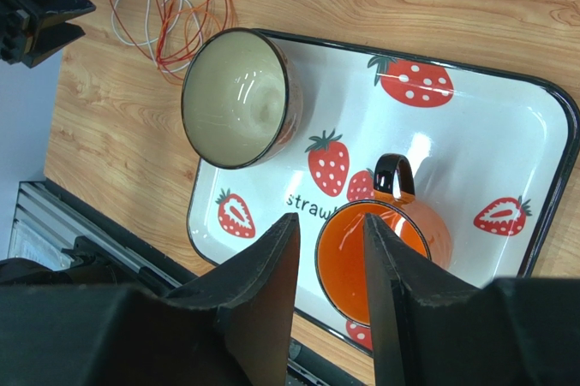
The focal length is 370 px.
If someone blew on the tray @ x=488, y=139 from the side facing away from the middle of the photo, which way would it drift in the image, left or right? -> left
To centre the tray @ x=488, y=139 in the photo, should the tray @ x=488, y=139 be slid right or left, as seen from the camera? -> left
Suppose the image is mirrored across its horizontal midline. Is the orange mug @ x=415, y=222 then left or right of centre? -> right
